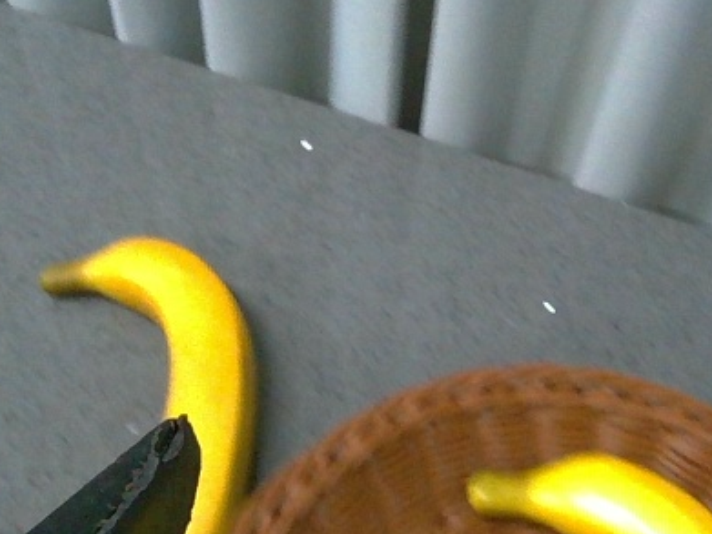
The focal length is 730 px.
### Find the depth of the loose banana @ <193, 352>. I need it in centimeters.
about 32.7 cm

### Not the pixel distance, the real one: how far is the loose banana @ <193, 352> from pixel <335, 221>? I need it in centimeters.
about 14.8 cm

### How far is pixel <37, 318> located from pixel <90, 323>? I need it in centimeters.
about 2.7 cm

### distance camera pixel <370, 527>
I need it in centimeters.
about 28.1 cm

